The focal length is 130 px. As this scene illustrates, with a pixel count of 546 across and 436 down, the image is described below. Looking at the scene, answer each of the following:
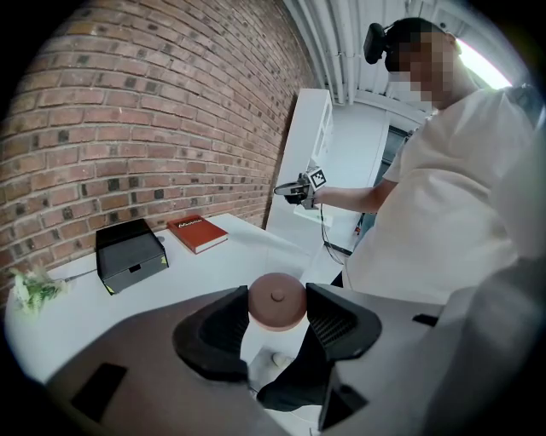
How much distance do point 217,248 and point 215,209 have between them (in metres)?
0.344

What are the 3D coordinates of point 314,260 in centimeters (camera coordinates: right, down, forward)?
(39.4, 39.1, 123.3)

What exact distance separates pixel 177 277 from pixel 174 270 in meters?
0.031

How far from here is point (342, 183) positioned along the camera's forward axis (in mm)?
2023

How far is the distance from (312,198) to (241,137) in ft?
1.971

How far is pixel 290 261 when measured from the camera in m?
0.545

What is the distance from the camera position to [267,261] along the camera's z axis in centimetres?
50.3

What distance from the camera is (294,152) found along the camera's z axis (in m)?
1.051

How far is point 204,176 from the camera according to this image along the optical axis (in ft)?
1.973

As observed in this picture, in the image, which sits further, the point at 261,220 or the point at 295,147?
the point at 261,220

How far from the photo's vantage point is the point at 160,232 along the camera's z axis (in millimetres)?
469

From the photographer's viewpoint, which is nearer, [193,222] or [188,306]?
[188,306]

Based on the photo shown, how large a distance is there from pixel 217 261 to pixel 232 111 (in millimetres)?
754

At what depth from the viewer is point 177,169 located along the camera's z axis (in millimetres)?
462

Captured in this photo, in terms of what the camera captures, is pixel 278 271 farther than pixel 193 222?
No

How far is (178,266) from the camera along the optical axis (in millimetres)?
352

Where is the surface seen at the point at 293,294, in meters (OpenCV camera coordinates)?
(0.016, 0.061, 0.099)
